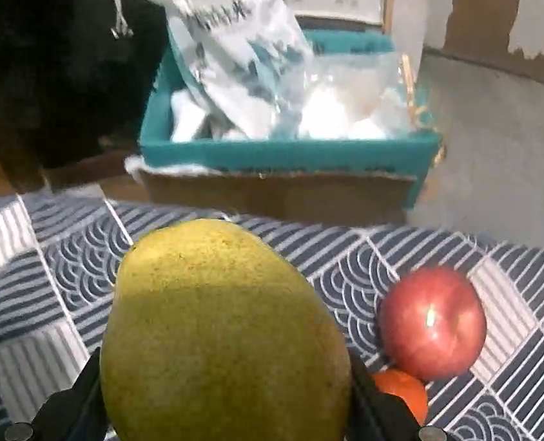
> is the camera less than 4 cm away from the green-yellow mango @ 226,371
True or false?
false
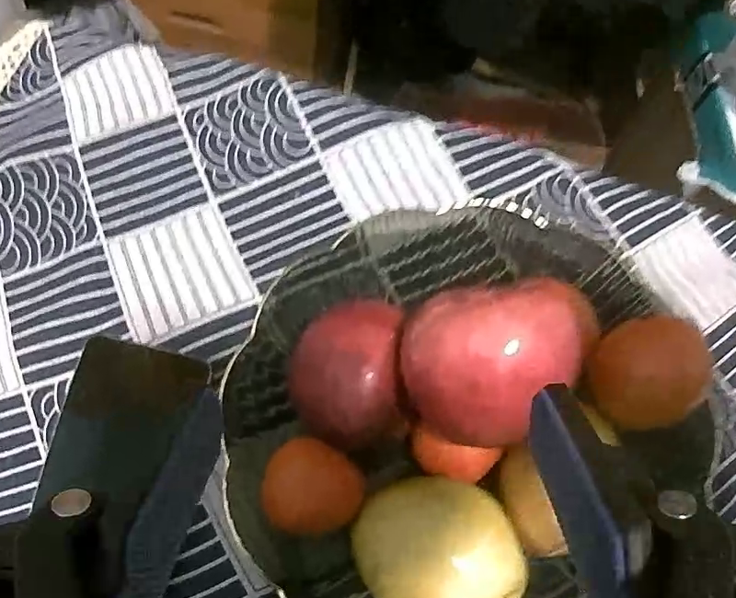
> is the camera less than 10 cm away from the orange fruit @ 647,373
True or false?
false
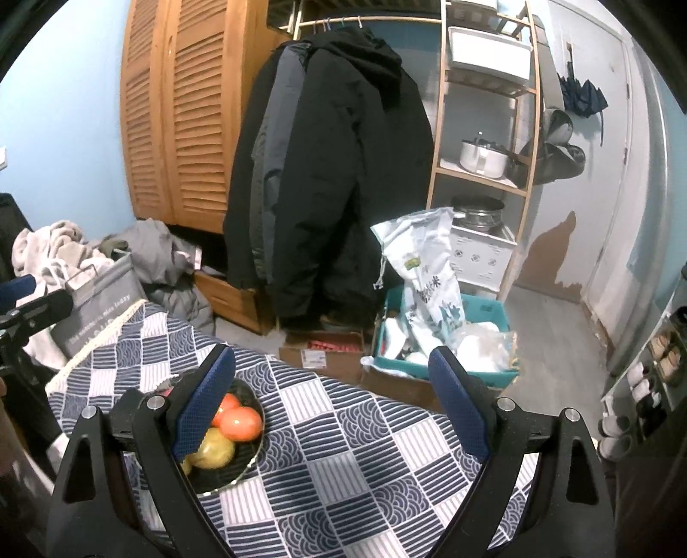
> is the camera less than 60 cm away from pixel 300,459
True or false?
true
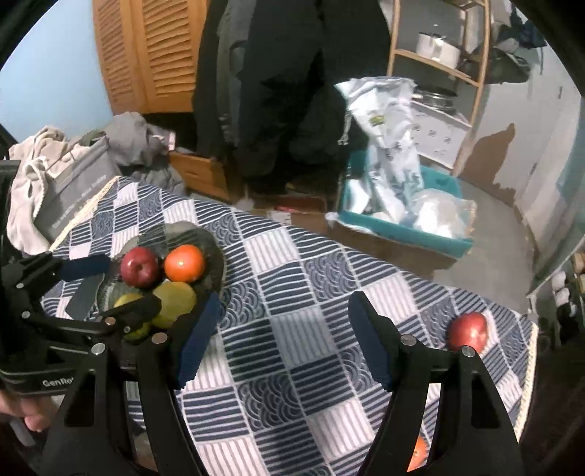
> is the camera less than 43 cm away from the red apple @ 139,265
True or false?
true
